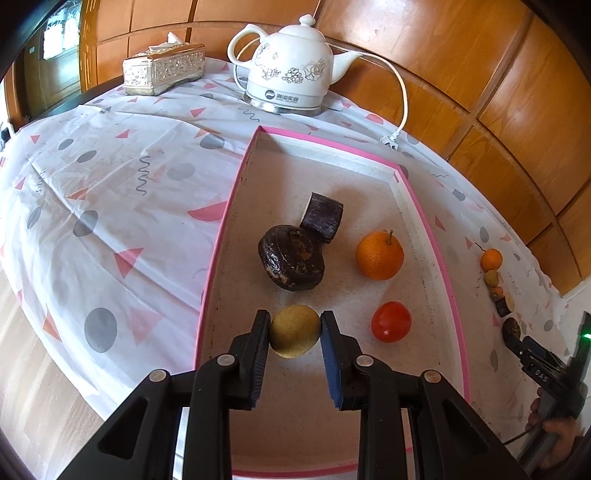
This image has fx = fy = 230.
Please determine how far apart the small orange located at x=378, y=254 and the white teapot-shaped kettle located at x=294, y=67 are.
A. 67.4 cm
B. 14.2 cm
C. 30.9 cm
C.
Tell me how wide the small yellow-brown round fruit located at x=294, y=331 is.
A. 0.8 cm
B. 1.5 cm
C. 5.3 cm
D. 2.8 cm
D.
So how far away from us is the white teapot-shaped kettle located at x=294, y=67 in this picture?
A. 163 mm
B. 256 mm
B.
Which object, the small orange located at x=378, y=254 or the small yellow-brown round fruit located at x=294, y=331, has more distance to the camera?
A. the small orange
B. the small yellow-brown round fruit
A.
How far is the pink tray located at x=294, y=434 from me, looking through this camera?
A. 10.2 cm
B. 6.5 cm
A.
